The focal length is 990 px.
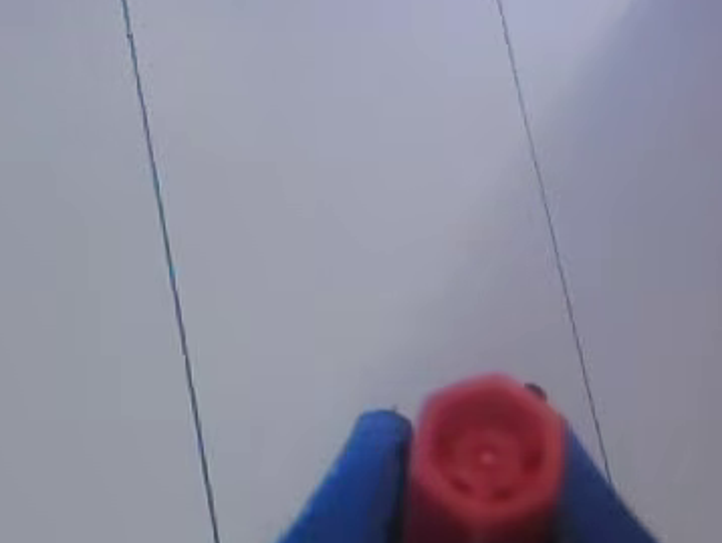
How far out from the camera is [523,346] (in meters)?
0.991

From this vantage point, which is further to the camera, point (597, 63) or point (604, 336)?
point (597, 63)

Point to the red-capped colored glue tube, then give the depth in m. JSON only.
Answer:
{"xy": [483, 471], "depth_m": 0.076}

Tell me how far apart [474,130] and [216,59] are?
27.3cm

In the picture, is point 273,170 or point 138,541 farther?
point 273,170

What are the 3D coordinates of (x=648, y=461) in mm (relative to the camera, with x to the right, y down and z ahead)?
(292, 193, 999)

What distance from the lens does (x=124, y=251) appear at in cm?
90.3

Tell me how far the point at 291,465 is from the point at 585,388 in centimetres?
30.8

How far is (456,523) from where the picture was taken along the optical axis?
7.6cm

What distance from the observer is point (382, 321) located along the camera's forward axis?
95.6 cm

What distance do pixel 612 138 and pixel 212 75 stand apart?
438mm

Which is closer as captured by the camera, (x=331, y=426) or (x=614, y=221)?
(x=331, y=426)

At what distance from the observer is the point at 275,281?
0.935 meters

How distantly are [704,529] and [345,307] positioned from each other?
433 mm

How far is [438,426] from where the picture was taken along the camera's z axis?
7.8cm

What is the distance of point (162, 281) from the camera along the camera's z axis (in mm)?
906

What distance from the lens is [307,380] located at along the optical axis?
924 millimetres

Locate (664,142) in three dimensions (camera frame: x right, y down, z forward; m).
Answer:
(0.344, -0.146, 1.097)
